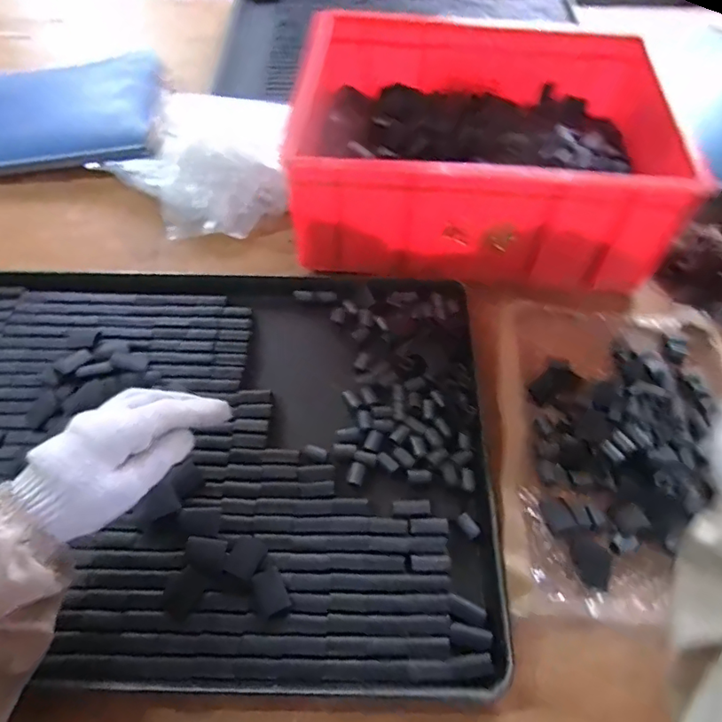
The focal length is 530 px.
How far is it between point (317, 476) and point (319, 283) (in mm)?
229

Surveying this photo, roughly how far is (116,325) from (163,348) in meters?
0.060

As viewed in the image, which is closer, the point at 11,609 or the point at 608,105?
the point at 11,609

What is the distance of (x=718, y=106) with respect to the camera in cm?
91.1

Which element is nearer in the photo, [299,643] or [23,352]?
[299,643]

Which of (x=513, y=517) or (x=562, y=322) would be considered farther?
(x=562, y=322)

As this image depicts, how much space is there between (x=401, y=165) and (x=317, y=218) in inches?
3.99

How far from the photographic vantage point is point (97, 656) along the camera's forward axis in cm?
38.3

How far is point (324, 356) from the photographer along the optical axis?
543mm

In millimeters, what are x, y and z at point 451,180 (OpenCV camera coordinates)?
(87, -172, 512)

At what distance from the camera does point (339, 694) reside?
37.8 cm

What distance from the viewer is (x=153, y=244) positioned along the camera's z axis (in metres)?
0.652

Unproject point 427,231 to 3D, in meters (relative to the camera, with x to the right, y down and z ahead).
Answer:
(0.070, -0.136, 0.561)

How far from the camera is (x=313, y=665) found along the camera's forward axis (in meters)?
0.387

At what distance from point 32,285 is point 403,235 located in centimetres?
40.5

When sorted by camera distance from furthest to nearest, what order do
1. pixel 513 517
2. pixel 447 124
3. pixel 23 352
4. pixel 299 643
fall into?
pixel 447 124 > pixel 23 352 > pixel 513 517 > pixel 299 643

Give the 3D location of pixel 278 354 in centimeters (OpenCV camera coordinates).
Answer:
(-8.4, -0.7, 54.2)

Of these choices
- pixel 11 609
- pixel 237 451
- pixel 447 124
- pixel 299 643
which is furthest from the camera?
pixel 447 124

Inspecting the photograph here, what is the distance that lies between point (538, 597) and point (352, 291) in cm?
34.9

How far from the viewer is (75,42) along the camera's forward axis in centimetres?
106.3

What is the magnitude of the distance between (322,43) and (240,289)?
0.292 m

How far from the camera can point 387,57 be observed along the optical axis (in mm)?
687

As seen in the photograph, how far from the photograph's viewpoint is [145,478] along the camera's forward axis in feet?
1.189
